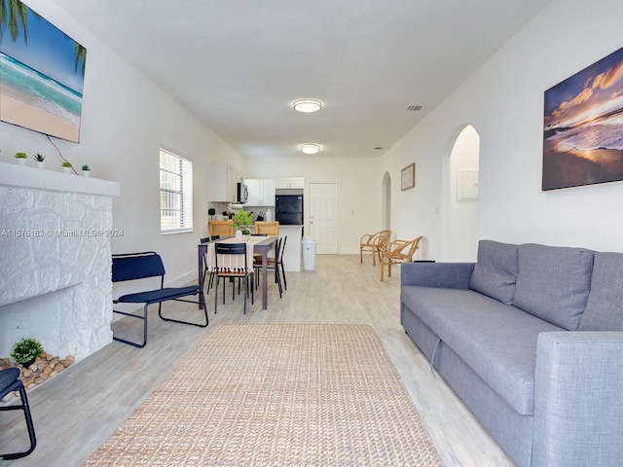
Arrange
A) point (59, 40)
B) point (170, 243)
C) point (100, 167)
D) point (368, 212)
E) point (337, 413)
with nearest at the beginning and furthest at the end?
point (337, 413) < point (59, 40) < point (100, 167) < point (170, 243) < point (368, 212)

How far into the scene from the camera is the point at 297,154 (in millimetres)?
8578

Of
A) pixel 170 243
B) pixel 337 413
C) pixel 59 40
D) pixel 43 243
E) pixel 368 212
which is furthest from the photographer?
pixel 368 212

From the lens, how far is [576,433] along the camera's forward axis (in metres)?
1.17

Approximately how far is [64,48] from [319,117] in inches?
139

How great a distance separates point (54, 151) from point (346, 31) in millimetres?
2628

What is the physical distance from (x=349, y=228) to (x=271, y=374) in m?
7.15

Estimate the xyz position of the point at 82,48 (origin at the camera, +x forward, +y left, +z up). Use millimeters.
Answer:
(2771, 1949, 1577)

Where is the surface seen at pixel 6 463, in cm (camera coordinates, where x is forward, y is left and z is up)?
(144, 135, -101)

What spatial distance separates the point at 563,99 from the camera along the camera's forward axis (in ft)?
7.68

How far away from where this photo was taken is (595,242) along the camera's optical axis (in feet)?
6.97

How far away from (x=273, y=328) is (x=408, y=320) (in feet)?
4.12

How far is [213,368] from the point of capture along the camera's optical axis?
2301 mm

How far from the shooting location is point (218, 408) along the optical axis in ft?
5.98

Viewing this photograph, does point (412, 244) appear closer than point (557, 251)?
No

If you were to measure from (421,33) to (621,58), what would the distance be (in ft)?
4.98

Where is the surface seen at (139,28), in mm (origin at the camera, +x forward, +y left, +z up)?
(2883, 1520, 1812)

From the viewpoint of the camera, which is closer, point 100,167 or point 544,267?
point 544,267

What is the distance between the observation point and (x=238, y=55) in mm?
3330

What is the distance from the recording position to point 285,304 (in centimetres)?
402

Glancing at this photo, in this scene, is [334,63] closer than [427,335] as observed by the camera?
No

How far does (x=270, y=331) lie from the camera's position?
9.99 ft

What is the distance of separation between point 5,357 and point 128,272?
3.50 feet
